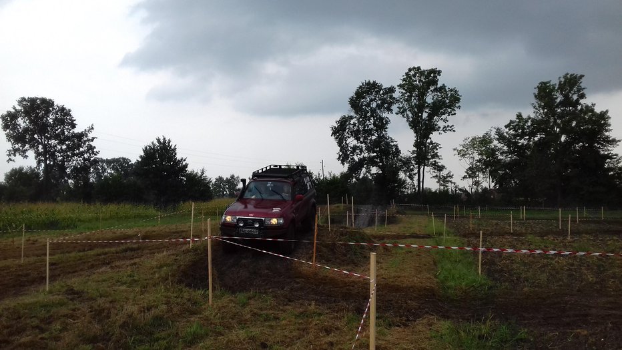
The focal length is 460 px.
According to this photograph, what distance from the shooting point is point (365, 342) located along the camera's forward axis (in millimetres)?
6270

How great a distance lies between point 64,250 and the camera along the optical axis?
591 inches

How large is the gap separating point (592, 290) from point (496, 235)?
11.1m

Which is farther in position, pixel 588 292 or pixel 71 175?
pixel 71 175

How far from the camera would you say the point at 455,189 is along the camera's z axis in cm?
5741

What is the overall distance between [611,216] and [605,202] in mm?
18405

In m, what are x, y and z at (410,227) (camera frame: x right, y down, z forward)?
(5.40, 2.85, 24.80)

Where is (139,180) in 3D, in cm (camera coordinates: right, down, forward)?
(-1895, 63, 5019)

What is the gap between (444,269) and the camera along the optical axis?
1181 centimetres

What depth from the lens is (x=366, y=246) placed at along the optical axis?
14570 mm

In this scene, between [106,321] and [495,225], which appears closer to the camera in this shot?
[106,321]

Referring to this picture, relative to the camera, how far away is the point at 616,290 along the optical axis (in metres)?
9.57

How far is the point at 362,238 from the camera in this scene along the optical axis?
15.0 m

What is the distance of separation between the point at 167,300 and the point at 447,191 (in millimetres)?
51484

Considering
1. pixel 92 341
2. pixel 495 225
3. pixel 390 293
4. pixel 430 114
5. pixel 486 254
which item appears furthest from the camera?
pixel 430 114

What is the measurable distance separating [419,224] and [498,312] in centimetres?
1964

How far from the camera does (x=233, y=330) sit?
683 centimetres

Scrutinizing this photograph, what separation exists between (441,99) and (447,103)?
88 cm

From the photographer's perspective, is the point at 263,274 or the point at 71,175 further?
the point at 71,175

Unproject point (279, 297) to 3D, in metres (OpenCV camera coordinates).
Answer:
(-0.59, 2.31, 8.59)

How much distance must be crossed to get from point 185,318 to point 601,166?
187ft

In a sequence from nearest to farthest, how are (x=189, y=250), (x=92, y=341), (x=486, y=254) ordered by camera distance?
(x=92, y=341) < (x=189, y=250) < (x=486, y=254)

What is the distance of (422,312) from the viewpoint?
771cm
